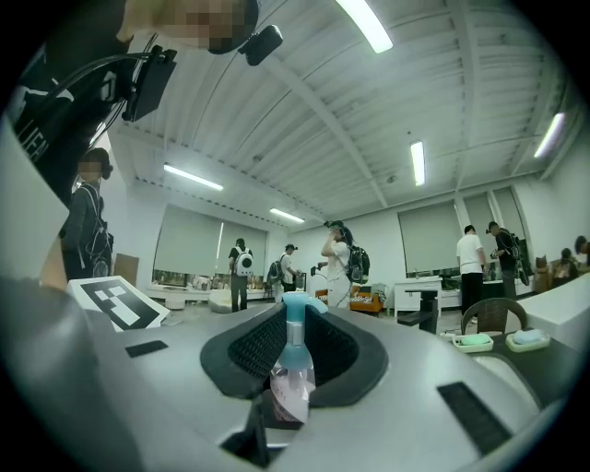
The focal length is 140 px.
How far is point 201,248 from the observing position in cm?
356.6

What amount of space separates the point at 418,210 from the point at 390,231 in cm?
95.2

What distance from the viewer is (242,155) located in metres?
2.127

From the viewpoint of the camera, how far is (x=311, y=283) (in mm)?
4579

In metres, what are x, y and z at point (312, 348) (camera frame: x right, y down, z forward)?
(0.012, 0.082, 0.084)

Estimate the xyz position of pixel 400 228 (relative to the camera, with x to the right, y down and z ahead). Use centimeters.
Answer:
(272.8, -20.1, 313.9)

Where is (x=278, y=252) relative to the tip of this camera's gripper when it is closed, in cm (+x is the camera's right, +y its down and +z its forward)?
(-66.3, 58.0, 523.5)

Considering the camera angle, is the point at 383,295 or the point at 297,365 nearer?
the point at 297,365

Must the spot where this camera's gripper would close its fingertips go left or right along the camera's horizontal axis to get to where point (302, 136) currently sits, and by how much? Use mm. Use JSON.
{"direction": "right", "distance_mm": 106}

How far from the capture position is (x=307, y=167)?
2440mm

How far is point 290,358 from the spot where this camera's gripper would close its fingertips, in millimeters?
47

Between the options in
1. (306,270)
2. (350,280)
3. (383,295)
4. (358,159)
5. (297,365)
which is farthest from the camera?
(306,270)

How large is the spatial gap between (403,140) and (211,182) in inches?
133.20

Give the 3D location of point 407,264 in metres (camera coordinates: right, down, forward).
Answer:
(2.766, 0.701, 2.869)

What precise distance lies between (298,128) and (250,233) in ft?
12.401

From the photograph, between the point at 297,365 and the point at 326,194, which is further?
the point at 326,194

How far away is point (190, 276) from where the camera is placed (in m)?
3.243

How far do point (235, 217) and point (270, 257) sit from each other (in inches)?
75.27

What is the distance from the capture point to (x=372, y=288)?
3.080 meters

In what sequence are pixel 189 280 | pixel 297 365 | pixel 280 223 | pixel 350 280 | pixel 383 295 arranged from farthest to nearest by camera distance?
pixel 280 223, pixel 189 280, pixel 383 295, pixel 350 280, pixel 297 365

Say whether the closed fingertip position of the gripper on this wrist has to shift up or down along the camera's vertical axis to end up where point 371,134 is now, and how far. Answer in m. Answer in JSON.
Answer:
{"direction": "up", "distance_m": 1.549}

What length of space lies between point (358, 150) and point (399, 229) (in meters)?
2.450

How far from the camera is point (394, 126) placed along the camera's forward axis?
4.668 feet

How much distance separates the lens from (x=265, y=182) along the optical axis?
289.9 cm

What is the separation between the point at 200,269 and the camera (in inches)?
136.37

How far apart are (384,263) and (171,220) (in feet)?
19.123

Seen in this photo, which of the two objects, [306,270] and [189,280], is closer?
[189,280]
